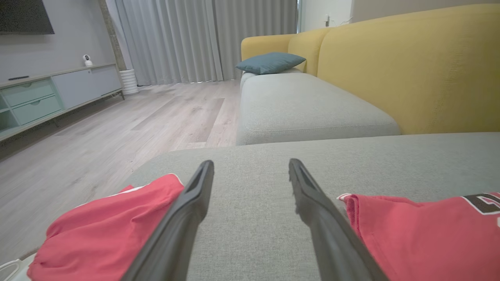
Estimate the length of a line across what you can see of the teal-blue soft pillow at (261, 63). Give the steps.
True size ≈ 65.1 cm
Edges: (235, 66), (305, 59)
Size in the image = √((305 - 235)² + (66 - 59)²) = 70 px
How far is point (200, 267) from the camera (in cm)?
20.9
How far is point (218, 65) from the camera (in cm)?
349.6
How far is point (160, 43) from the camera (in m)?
3.327
